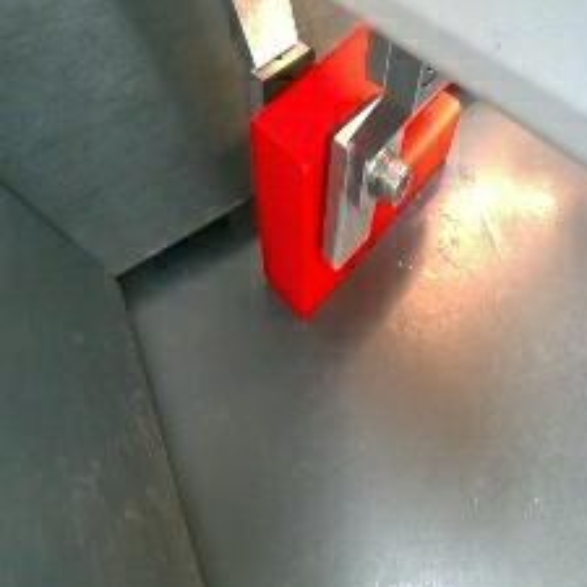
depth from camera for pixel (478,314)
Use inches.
around 6.5 inches
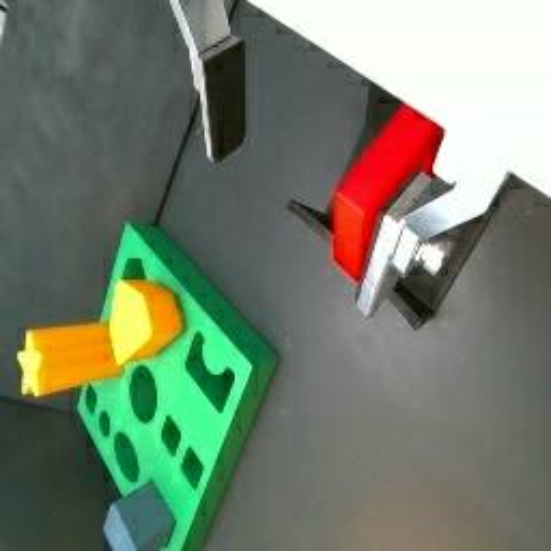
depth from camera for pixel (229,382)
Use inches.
around 15.4 inches
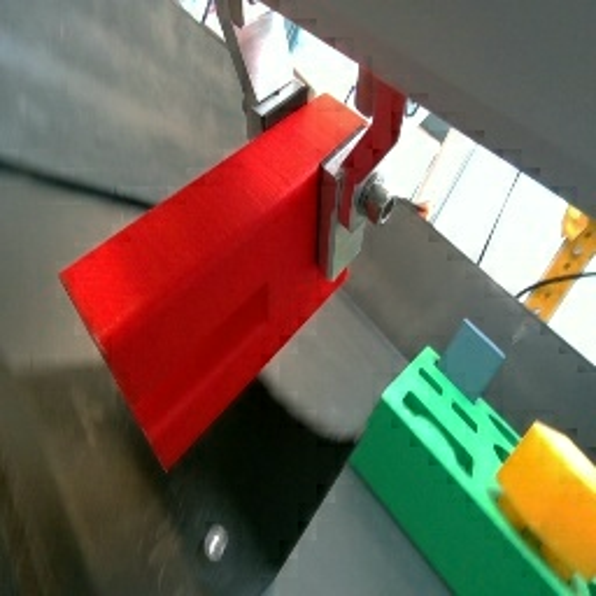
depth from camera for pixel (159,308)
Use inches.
around 3.7 inches
